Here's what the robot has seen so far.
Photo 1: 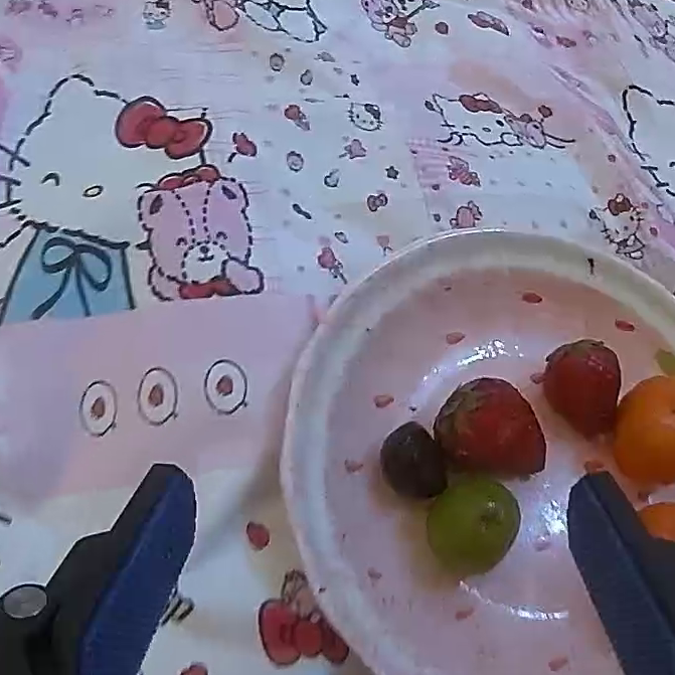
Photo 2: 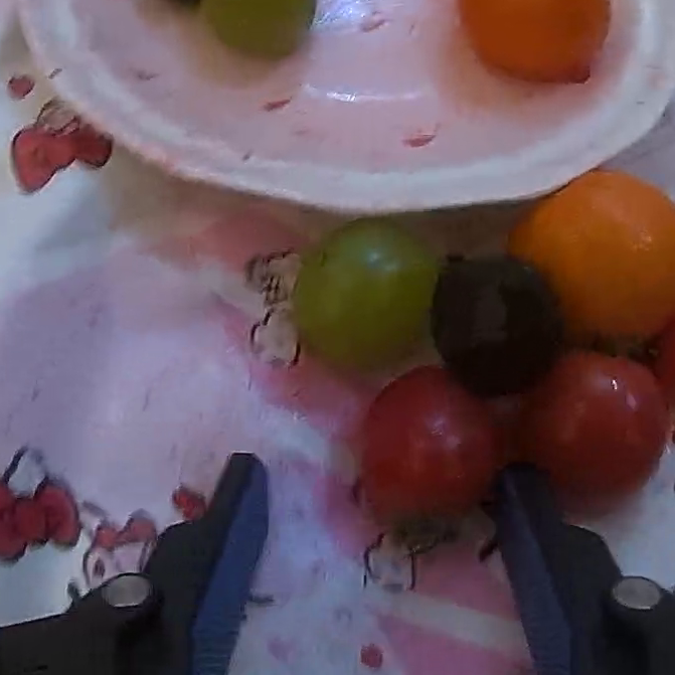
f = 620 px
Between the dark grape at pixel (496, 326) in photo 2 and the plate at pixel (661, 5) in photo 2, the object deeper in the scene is the plate.
